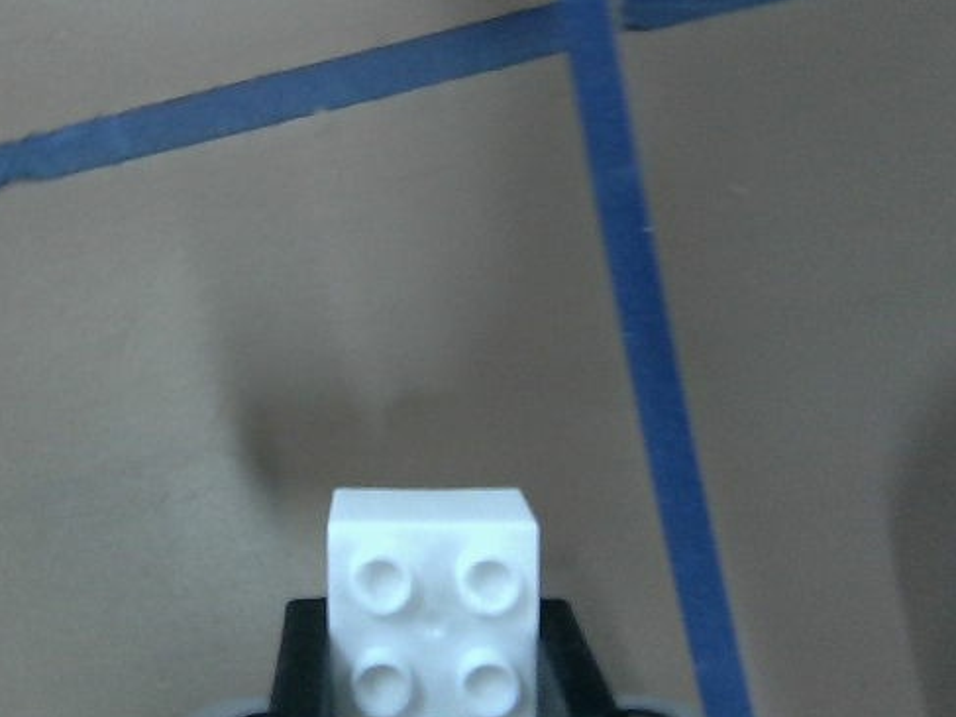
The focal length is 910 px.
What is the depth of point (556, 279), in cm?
18.9
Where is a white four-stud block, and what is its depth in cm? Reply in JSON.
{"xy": [432, 570], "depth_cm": 14.0}
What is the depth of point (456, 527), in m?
0.139
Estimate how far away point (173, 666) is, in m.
0.199
